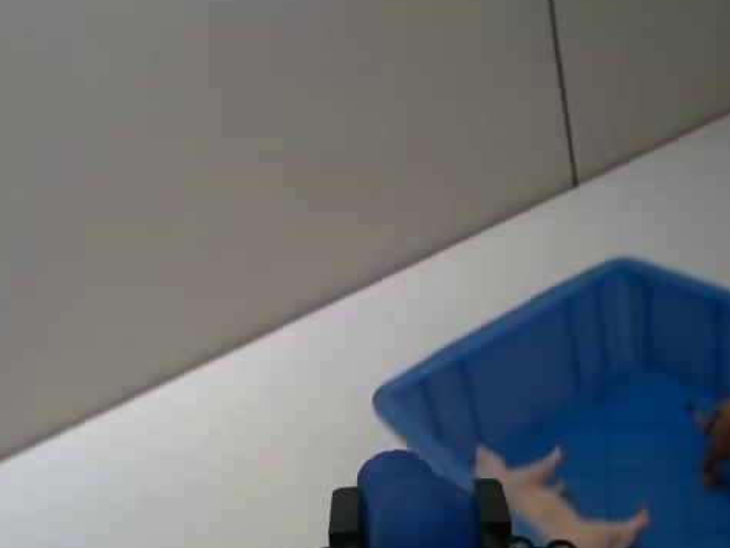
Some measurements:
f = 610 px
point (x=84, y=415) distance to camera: 48.7 cm
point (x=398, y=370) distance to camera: 43.3 cm
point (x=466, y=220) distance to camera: 60.2 cm
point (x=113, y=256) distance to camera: 46.7 cm
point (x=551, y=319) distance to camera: 32.8 cm
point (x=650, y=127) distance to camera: 66.4 cm
